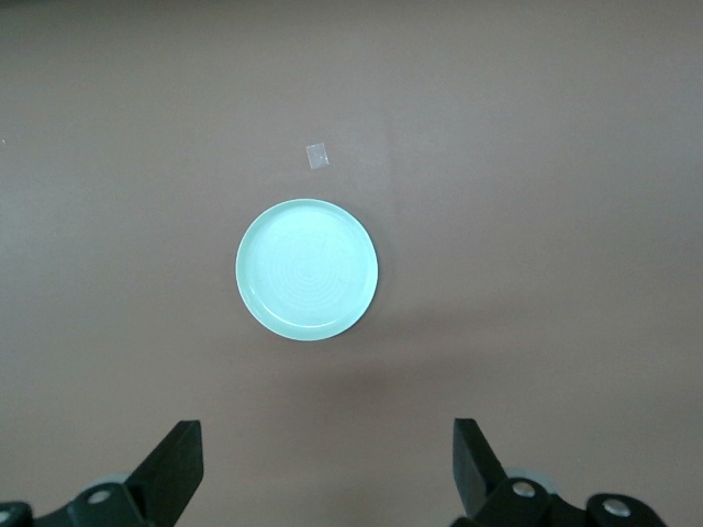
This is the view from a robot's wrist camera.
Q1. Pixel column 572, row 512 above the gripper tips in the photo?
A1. no

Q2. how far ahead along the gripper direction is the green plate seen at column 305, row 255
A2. 399 mm

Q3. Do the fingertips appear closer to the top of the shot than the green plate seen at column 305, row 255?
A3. no

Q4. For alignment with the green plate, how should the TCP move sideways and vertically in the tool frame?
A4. left: 55 mm, up: 44 mm

